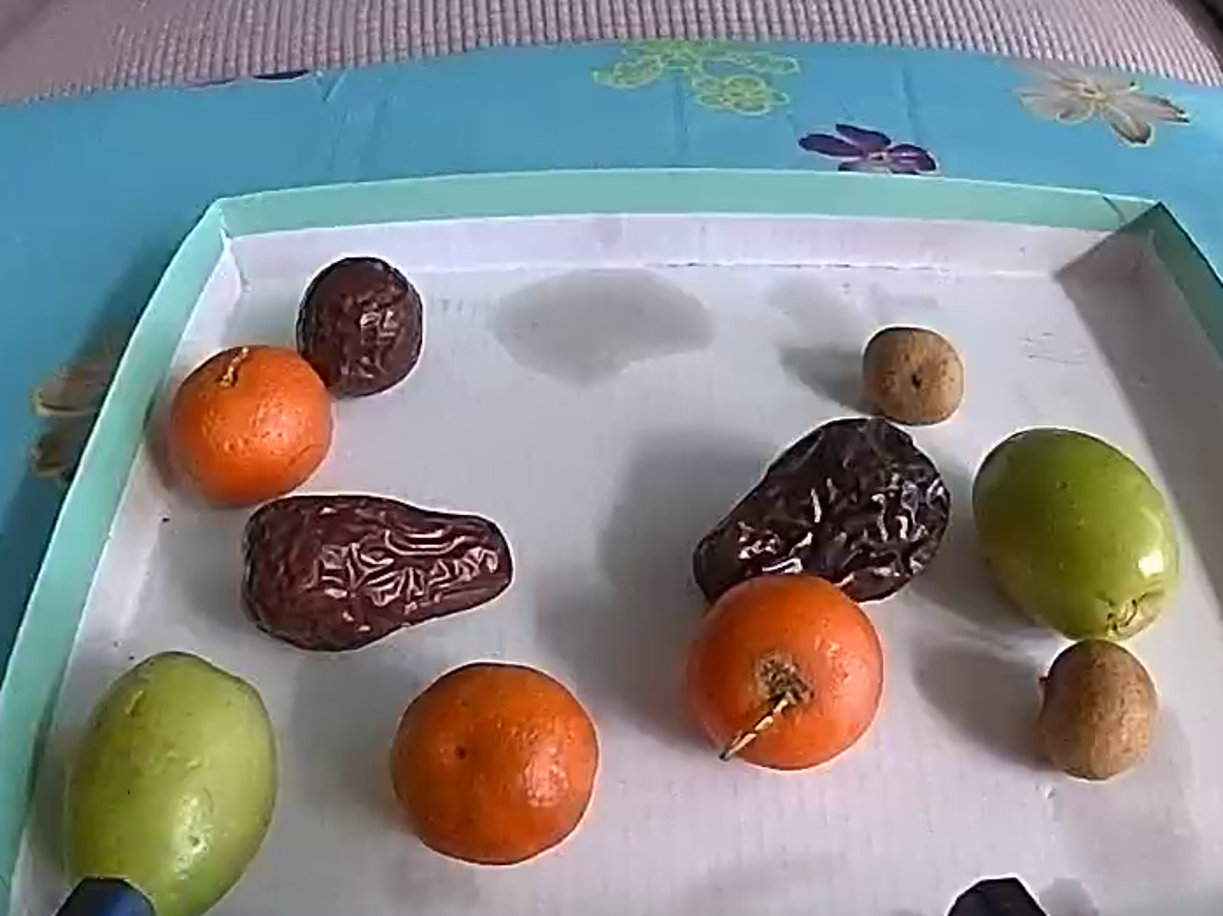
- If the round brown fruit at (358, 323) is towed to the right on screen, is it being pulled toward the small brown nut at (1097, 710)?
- yes
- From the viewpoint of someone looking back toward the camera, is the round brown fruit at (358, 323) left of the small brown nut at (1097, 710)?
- no
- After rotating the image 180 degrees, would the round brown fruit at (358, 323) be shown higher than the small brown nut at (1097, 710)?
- no
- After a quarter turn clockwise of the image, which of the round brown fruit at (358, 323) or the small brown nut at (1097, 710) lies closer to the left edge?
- the small brown nut
